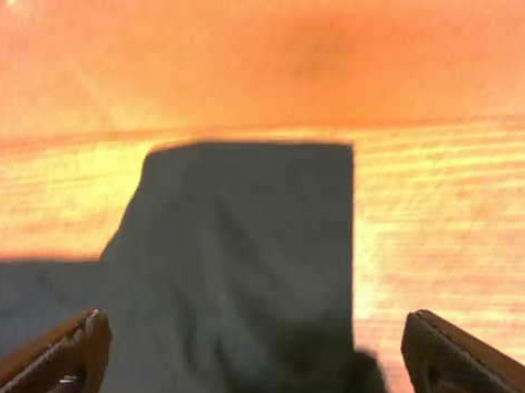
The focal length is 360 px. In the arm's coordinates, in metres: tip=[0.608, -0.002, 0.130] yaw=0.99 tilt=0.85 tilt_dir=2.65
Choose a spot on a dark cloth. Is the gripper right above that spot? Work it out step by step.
Dark cloth: at (218, 280)
Spot straight below the gripper: (278, 344)
Gap right in the picture ≈ -0.039 m
Gap up in the picture ≈ 0.039 m
Picture right, in the arm's axes = (cos(yaw), sin(yaw)) = (cos(0.99), sin(0.99)) = (0.549, 0.836)
Picture up, in the arm's axes = (-sin(yaw), cos(yaw)) = (-0.836, 0.549)
Move = gap right × picture right + gap up × picture up = -0.039 × (0.549, 0.836) + 0.039 × (-0.836, 0.549) = (-0.054, -0.011) m
Target = tip + move = (0.608, -0.002) + (-0.054, -0.011) = (0.554, -0.013) m
Length of the move = √((-0.054)² + (-0.011)²) = 0.055 m
Lined up (within 0.02 m)? 0.055 ≥ 0.02, so no
